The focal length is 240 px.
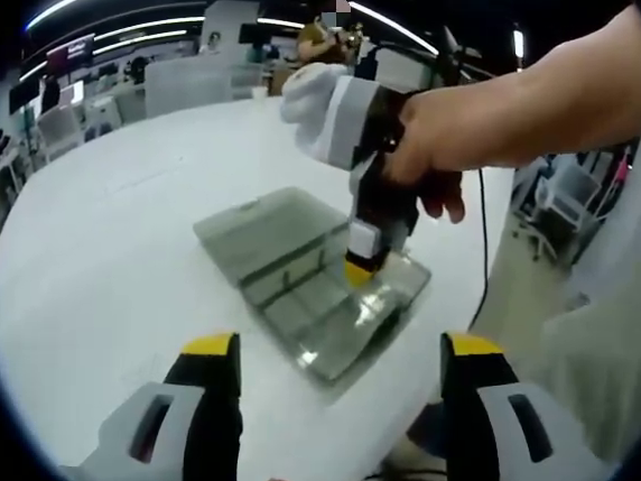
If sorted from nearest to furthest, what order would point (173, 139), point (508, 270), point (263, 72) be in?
1. point (173, 139)
2. point (508, 270)
3. point (263, 72)

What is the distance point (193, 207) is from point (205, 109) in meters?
0.76

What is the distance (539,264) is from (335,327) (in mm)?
2396

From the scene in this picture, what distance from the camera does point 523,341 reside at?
0.94 meters

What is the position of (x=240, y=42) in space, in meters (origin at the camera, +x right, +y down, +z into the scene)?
(-1.298, -2.983, 2.523)

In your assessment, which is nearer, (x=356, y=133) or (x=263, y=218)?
(x=356, y=133)

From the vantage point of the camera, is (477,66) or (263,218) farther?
(477,66)

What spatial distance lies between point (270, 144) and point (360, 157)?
18.16 inches

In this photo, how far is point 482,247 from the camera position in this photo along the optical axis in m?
0.36

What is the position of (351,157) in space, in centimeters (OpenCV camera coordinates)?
(2.1, -5.9, 16.0)

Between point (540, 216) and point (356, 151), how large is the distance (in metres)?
2.65

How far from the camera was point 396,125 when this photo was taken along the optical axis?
0.16m

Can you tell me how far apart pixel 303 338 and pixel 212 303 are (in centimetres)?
10.3

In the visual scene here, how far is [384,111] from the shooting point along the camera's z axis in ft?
0.49

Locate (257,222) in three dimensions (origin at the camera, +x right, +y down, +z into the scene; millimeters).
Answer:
(-83, -23, 303)

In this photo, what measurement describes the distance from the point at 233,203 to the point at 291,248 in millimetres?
152

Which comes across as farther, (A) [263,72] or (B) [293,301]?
(A) [263,72]

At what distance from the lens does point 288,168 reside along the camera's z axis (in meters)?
0.46

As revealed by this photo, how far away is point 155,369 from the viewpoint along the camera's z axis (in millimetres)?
161

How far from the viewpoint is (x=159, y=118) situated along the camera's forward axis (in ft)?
2.39

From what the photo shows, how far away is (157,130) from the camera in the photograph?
0.60 meters

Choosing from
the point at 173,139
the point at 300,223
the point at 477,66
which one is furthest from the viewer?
the point at 477,66

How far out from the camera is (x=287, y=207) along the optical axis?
331 mm
